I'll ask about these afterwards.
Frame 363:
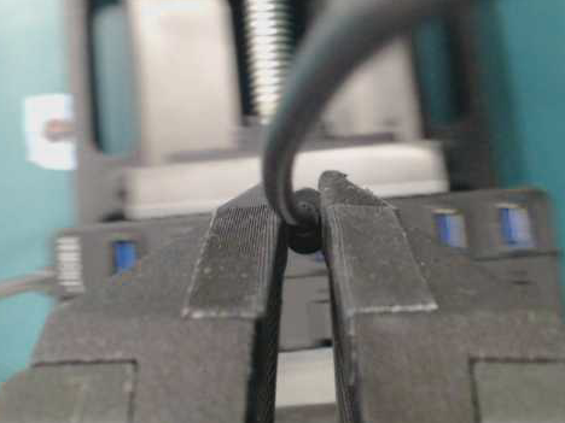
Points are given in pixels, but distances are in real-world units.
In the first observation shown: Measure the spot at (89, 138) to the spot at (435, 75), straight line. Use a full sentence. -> A straight line from the spot at (89, 138) to the spot at (435, 75) would be 5.5 inches long.
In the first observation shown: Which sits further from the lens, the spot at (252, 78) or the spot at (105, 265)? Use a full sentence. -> Comparing the spot at (252, 78) and the spot at (105, 265), the more distant object is the spot at (252, 78).
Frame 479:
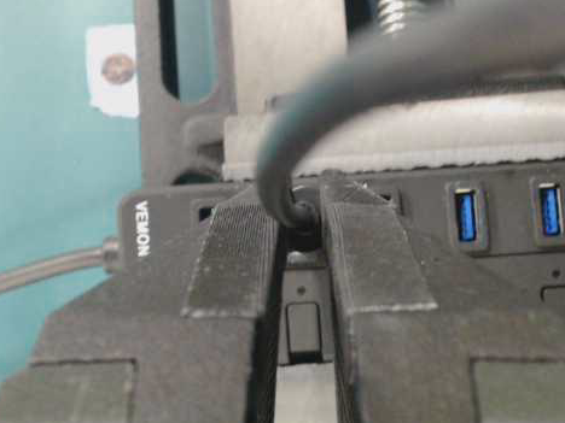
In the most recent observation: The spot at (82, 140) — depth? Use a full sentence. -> In camera coordinates, the spot at (82, 140) has a depth of 10.0 inches.
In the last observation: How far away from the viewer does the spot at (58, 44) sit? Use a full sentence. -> The camera is separated from the spot at (58, 44) by 10.1 inches.
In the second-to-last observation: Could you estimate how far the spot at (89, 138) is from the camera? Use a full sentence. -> Looking through the camera, the spot at (89, 138) is about 11.9 inches away.
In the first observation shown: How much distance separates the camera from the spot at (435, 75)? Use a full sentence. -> From the look of it, the spot at (435, 75) is 12.5 inches from the camera.
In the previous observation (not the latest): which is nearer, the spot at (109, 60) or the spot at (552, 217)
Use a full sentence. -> Looking at the spot at (109, 60) and the spot at (552, 217), what sits nearer the lens is the spot at (552, 217).
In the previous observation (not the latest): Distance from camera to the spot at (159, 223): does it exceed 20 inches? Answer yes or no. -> no
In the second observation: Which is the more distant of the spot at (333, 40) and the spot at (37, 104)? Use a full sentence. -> Of the spot at (333, 40) and the spot at (37, 104), the more remote from the camera is the spot at (37, 104).
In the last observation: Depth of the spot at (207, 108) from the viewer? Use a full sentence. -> Looking through the camera, the spot at (207, 108) is about 9.6 inches away.
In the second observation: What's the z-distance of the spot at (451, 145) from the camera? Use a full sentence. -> The camera is separated from the spot at (451, 145) by 7.7 inches.
